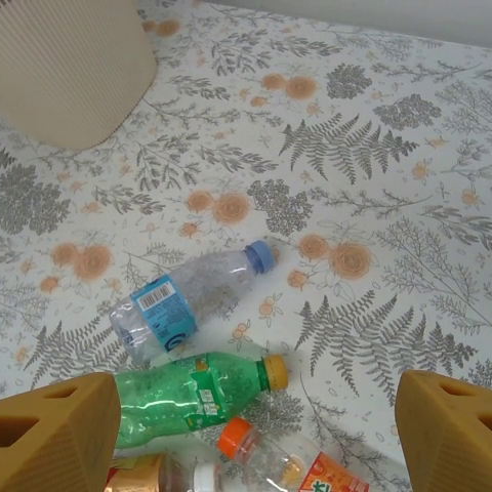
1. The green bottle at (188, 395) is to the right of the end effector, true?
no
2. Approach-axis distance from fingertips to the green bottle at (188, 395), please.
about 6.7 in
